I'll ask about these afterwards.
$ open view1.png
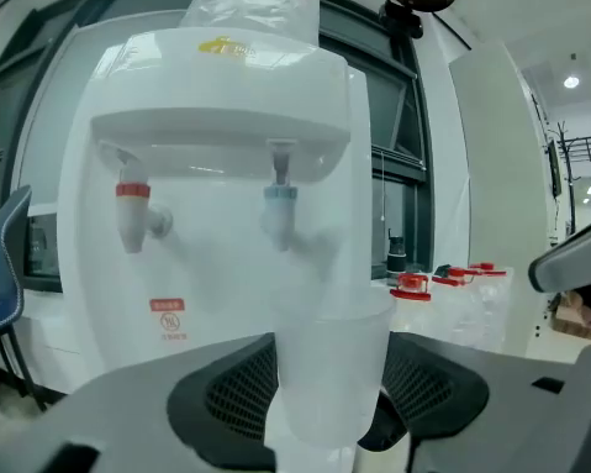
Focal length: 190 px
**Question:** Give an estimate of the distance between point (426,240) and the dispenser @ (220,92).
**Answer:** 1.310 meters

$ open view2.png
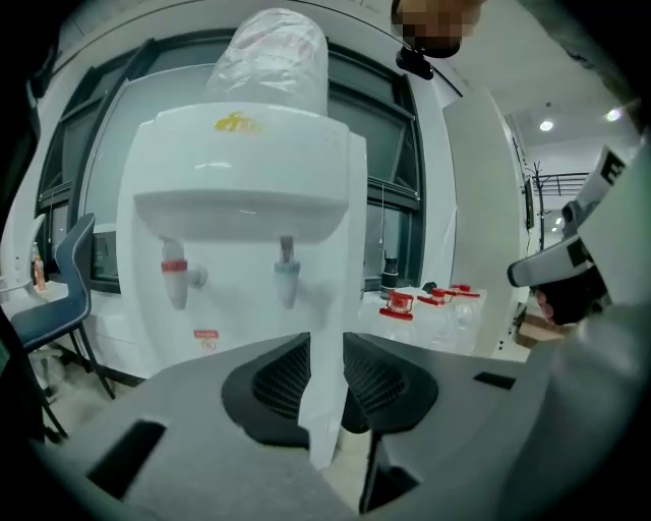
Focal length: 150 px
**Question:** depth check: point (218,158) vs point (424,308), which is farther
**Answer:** Point (424,308)

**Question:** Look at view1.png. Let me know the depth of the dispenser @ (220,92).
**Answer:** 0.131 meters

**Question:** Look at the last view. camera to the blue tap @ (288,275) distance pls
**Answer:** 0.137 meters

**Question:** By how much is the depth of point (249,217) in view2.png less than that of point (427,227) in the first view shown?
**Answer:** 0.881 meters

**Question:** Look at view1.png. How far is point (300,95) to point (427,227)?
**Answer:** 1.239 meters

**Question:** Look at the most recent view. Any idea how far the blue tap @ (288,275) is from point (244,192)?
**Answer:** 0.089 meters

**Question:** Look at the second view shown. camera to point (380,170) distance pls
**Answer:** 1.212 meters

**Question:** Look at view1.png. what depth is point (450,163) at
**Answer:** 0.865 meters

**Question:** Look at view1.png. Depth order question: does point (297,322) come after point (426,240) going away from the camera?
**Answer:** Nope

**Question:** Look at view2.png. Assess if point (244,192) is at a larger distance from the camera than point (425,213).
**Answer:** Nope

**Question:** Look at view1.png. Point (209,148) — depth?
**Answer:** 0.154 meters

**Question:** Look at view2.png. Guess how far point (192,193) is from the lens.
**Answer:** 0.112 meters

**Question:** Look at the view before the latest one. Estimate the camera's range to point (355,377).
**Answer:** 0.063 meters

